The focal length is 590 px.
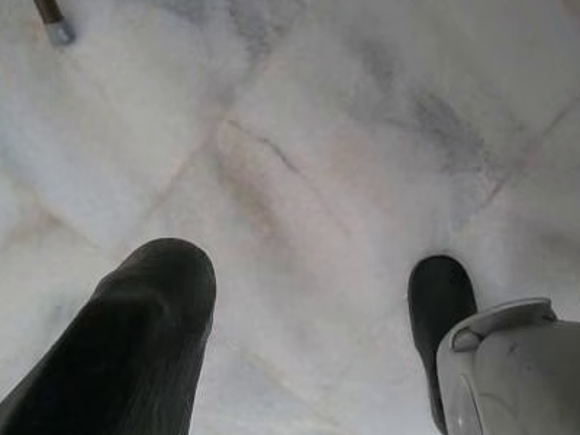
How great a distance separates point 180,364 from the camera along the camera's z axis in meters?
0.081

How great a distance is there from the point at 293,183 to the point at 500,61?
9.81 inches

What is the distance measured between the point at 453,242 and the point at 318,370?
193mm

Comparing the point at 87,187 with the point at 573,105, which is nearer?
the point at 573,105

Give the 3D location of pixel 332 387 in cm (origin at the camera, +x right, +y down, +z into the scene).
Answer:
(4.4, 17.7, 60.9)

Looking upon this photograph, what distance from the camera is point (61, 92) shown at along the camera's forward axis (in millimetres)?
666

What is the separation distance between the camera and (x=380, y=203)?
0.604 m

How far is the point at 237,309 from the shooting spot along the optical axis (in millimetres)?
628

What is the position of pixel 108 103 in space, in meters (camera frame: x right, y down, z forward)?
(-0.191, -0.121, 0.657)

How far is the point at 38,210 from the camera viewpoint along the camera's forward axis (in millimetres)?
667

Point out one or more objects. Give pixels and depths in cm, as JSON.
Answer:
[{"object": "marble floor", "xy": [329, 106], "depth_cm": 61.7}]

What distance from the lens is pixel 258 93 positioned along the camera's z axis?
0.630m

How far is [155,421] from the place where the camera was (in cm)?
7.2

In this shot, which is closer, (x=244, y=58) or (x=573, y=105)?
(x=573, y=105)

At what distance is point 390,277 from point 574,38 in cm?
31.2

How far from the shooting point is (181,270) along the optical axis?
0.093m

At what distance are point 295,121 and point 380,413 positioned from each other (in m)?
0.317
